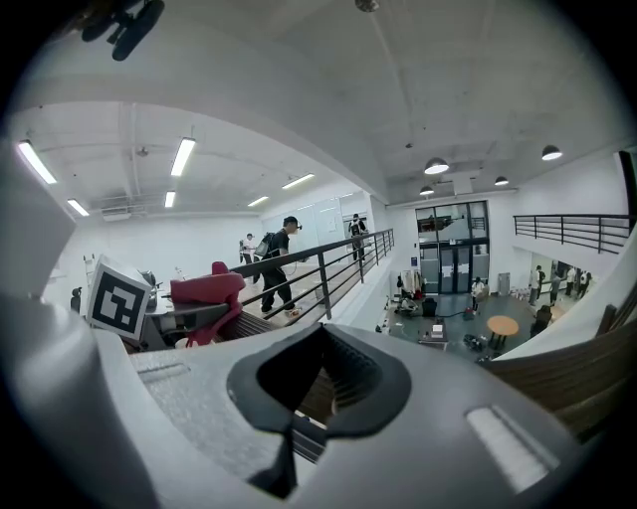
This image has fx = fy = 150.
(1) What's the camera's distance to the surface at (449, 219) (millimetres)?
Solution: About 5696 mm
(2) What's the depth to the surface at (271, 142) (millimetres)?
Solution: About 3133 mm
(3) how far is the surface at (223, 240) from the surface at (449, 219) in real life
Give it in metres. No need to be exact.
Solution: About 10.08 m
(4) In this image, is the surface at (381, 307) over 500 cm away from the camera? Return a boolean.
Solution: False
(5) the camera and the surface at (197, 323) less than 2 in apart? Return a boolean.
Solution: False
